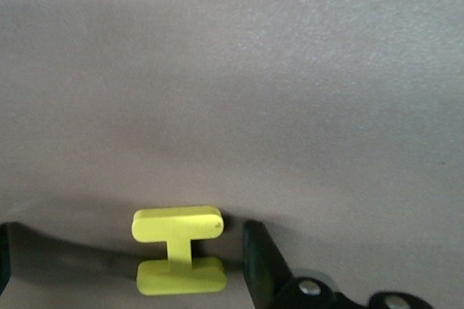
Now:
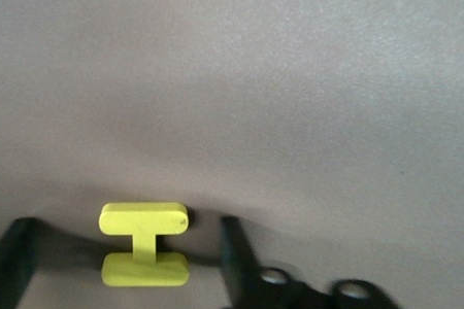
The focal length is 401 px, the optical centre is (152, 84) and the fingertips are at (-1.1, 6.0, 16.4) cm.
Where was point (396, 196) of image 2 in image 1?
[437, 187]
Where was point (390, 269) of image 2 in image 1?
[433, 265]
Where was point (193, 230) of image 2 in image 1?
[228, 233]
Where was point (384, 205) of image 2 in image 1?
[425, 197]
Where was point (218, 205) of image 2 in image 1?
[252, 206]
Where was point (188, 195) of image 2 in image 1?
[221, 197]
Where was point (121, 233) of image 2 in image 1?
[155, 239]
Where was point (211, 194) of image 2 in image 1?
[245, 195]
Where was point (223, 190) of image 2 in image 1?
[256, 190]
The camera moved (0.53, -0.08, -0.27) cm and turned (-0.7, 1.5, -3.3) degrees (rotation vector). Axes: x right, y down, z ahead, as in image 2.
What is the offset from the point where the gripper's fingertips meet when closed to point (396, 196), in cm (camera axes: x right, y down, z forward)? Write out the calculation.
Same point in image 1: (437, 187)
Lens distortion: small
With the camera's turn undone = (437, 187) rotated by (0.7, -1.5, 3.3) degrees = (415, 196)
Disparity in x = 415 - 396 = 19 px
Pixels from centre = 415 - 152 = 263 px
Depth = (focal length * move right - pixels from centre * move ahead) / disparity = (401 * 0.53 - 263 * (-0.27)) / 19 = (212.53 - (-71.01)) / 19 = 283.54 / 19 = 14.9 cm
Right of the camera = (x - centre x) * depth / focal length = (396 - 152) * 14.9 / 401 = 9.1 cm
Down from the camera = (y - centre y) * depth / focal length = (196 - 84) * 14.9 / 401 = 4.2 cm
Offset = (right, down, depth) - fingertips = (9.1, 4.2, 14.9) - (-1.1, 6.0, 16.4) = (10.2, -1.8, -1.5) cm
If I closed now, would that point be between the fingertips? no
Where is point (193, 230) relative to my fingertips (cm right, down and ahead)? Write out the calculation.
Same point in image 1: (228, 233)
Lens distortion: small, but the point shifts too little to triangulate reliably
Depth: about 14.9 cm
Right of the camera = (x - centre x) * depth / focal length = (193 - 152) * 14.9 / 401 = 1.5 cm
Down from the camera = (y - centre y) * depth / focal length = (230 - 84) * 14.9 / 401 = 5.4 cm
Offset = (right, down, depth) - fingertips = (1.5, 5.4, 14.9) - (-1.1, 6.0, 16.4) = (2.6, -0.6, -1.5) cm
If I closed now, would that point be between the fingertips? maybe
